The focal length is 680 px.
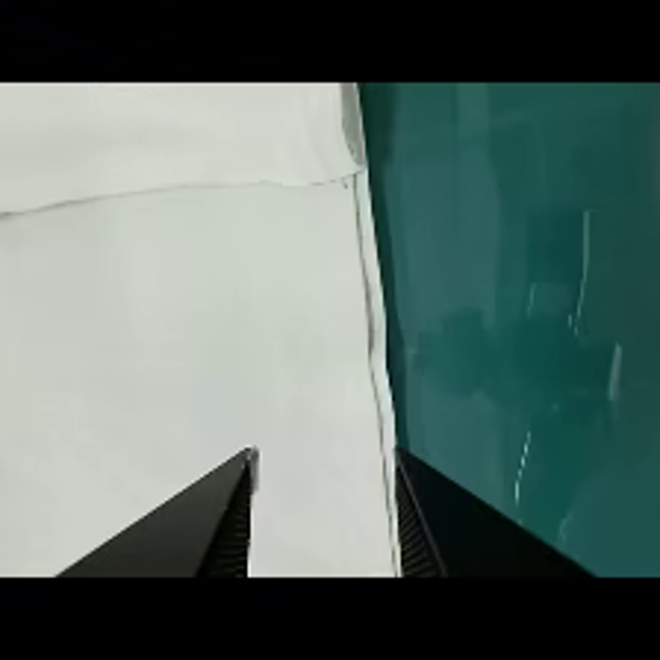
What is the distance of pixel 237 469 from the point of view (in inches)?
5.89

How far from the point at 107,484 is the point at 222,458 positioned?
71mm

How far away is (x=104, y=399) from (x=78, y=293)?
0.058 m

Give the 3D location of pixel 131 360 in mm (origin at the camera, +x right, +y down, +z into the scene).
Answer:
(-81, -3, 352)

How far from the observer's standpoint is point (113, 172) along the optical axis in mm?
330

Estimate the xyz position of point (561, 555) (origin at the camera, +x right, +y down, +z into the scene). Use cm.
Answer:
(4.4, 3.0, 10.9)

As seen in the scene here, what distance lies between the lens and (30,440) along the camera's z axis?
1.244 ft

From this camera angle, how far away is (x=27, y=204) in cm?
34.8

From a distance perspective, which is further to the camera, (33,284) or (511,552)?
(33,284)

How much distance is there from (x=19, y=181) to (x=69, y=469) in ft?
0.510

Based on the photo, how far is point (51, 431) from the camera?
0.374 m

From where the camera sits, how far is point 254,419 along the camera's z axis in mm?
335

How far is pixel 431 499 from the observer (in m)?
0.132

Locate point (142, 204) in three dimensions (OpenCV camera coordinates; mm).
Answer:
(-71, -80, 333)

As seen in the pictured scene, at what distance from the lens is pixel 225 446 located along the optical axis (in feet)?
1.125

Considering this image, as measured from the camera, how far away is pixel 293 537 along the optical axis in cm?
33.8

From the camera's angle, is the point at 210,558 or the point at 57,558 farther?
the point at 57,558

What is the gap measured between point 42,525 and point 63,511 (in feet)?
0.056

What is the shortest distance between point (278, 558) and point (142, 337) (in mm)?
132

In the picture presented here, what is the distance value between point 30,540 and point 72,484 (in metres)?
0.046
